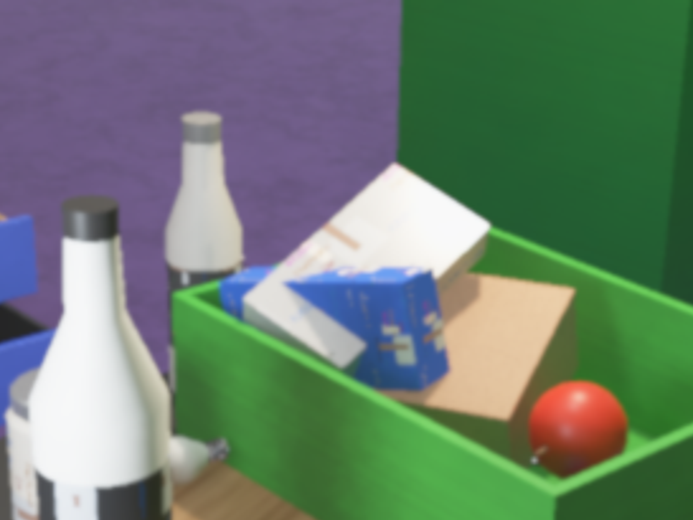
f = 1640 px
### Along the viewing direction, how far away is the spot at pixel 440,500 in centimetres? Round it. Number only.
106

### How do the bottle at 102,483 and the spot at pixel 407,115 compare, which is closer to the camera?
bottle at 102,483

### Depth to the spot at pixel 295,498, please. Report lengths in centimetres. Round it. Number only.
119

### Find the depth of the bulb at 194,457. Report lengths in centimetres. Round it. Number only.
121

### Figure out the depth difference between the spot at pixel 222,244 and the closer spot at pixel 323,417
Report lengths in centimetres. Round it. Number only.
17

### Can you tell how far the spot at pixel 473,325 is from the camera in centimetres? Round it. Number only.
124

### Judging from the image, how far is the bottle at 102,483 from the bulb at 194,457 in centimetres? Round it. Number only.
30

